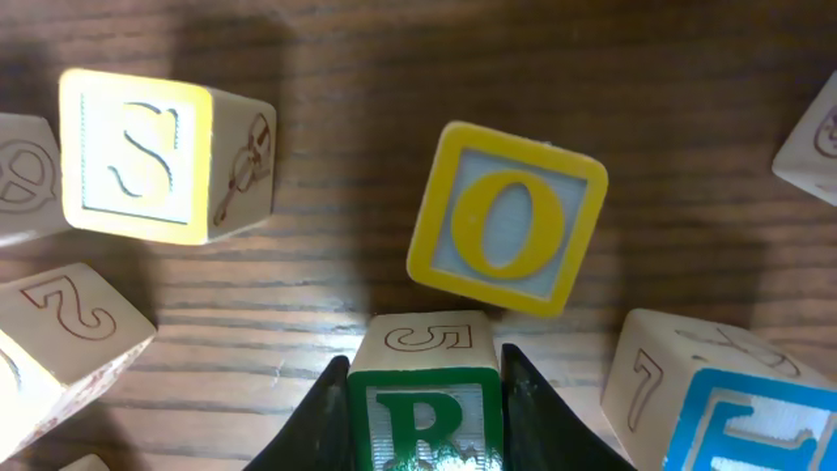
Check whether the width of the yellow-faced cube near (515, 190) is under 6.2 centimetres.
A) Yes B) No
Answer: A
